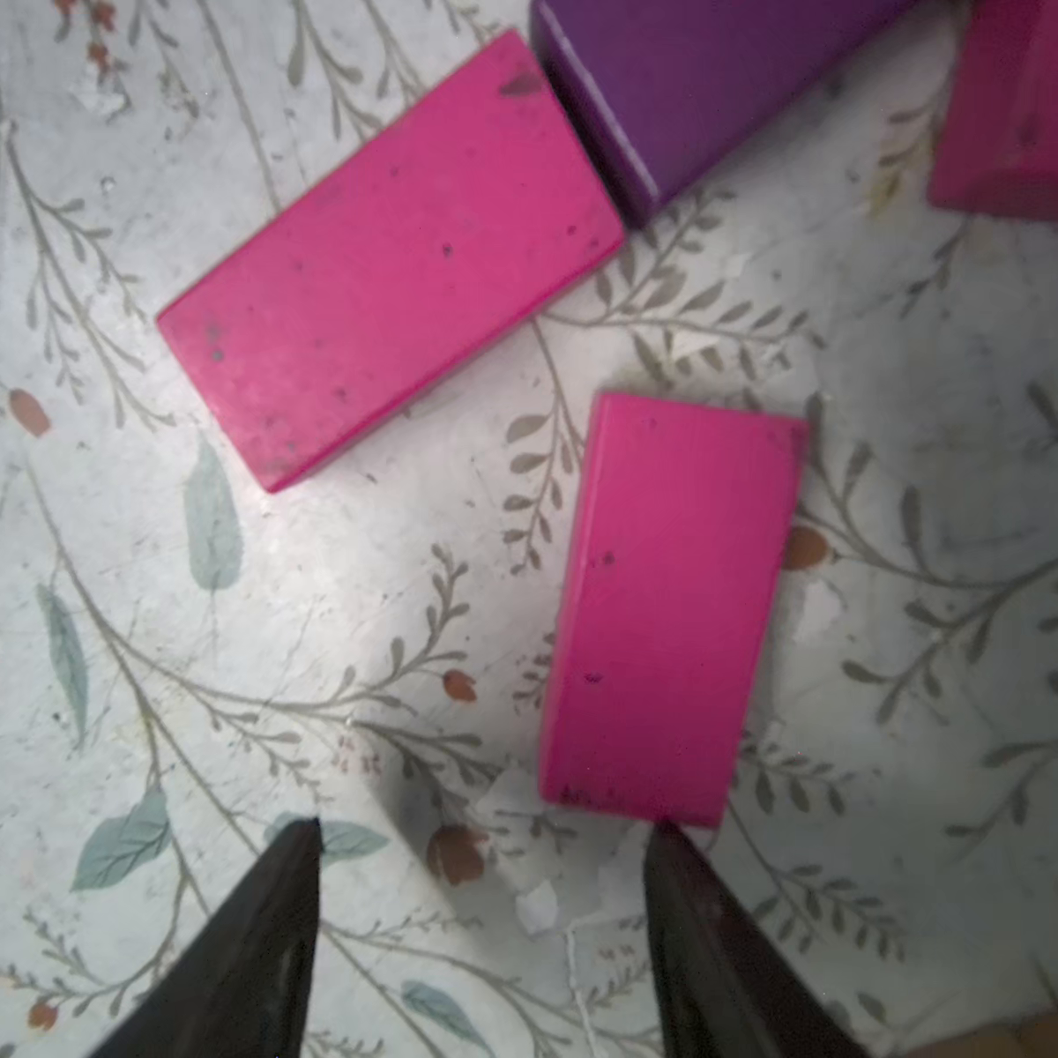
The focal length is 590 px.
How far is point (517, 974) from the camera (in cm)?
11.8
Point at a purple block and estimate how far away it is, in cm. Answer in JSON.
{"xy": [674, 75], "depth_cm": 7.2}
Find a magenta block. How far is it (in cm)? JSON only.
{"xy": [692, 475], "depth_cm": 8.1}
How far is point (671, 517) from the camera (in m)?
0.082
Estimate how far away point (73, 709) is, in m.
0.114
